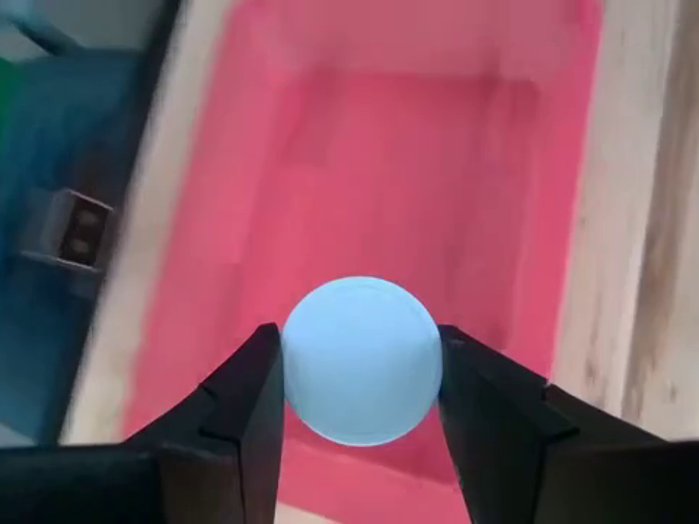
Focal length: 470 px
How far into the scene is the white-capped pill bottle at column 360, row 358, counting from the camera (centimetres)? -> 9.9
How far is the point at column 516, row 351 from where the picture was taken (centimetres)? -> 25.7
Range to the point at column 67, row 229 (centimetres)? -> 27.3
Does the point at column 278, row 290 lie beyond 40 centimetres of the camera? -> no
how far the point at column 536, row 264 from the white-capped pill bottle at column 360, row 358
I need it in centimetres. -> 19.3
